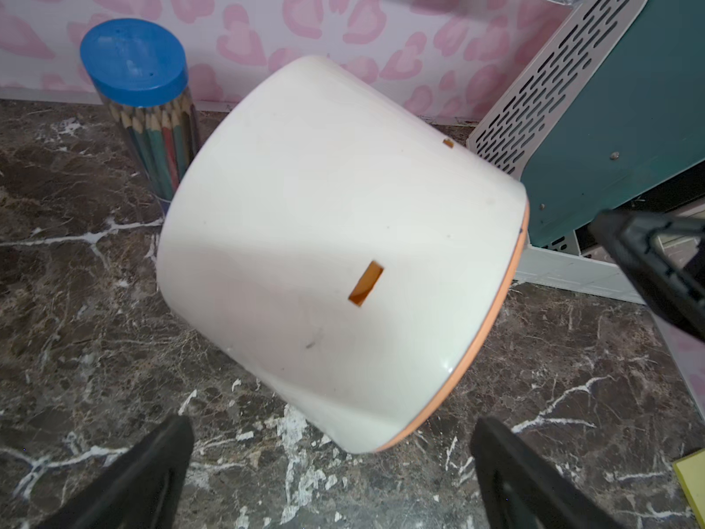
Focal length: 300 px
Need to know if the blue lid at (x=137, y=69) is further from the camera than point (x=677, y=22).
no
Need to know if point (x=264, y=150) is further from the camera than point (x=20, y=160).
no
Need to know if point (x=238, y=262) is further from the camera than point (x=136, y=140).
no
